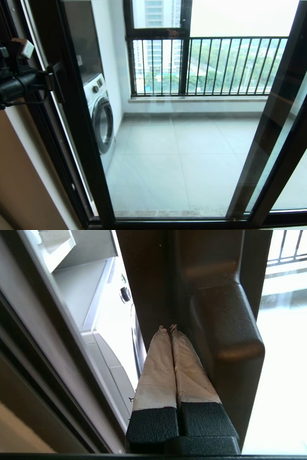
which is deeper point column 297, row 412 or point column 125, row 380 Point column 297, row 412.
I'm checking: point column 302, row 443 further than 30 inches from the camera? Yes.
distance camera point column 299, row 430 ~40.9 inches.
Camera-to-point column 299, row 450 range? ~37.5 inches.
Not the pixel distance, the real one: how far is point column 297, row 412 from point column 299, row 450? ~8.8 inches.
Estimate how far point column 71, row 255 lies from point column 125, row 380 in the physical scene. ~32.9 inches.
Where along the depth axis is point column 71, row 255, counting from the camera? ~42.3 inches.
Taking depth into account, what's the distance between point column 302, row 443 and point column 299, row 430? ~2.5 inches.
